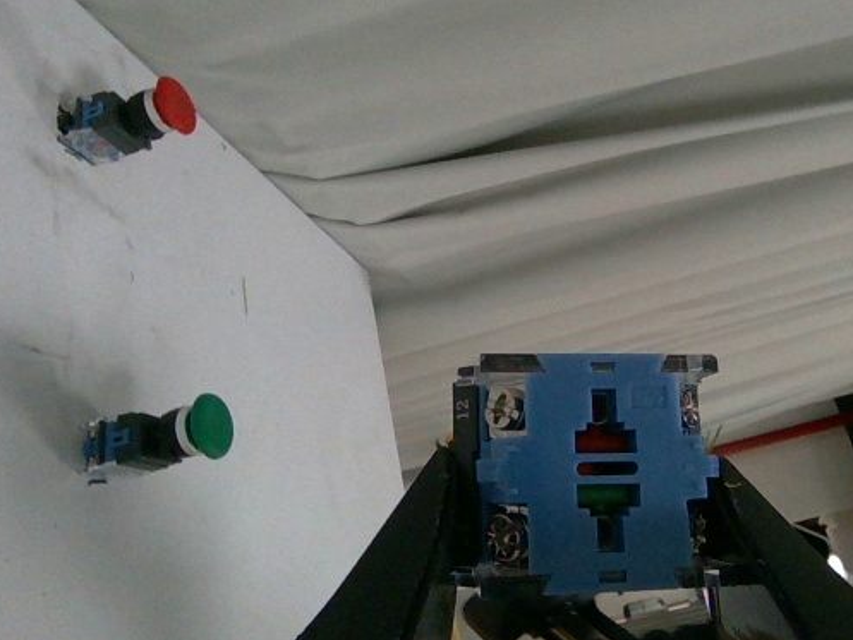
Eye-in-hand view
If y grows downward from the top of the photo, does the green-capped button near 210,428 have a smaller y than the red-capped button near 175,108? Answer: No
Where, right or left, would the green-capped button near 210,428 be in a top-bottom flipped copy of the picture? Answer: Left
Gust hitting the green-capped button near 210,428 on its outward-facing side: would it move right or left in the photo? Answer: Right
